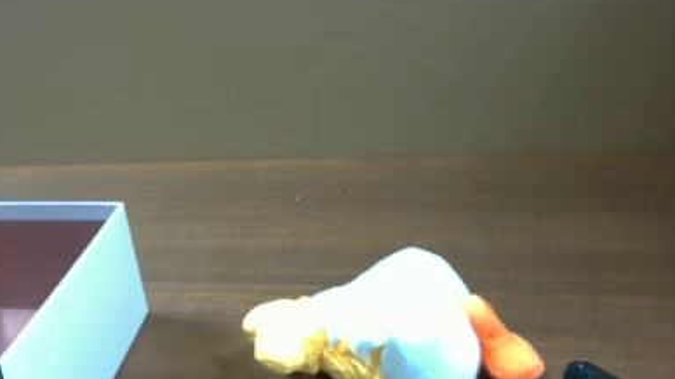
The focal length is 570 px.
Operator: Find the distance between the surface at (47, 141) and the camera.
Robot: 63 cm.
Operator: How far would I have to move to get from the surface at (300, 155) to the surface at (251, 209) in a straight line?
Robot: 12 cm.
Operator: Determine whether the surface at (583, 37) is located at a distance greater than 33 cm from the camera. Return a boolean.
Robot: True
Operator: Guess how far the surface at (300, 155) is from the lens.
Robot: 63 cm.
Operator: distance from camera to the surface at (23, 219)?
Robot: 36 cm.
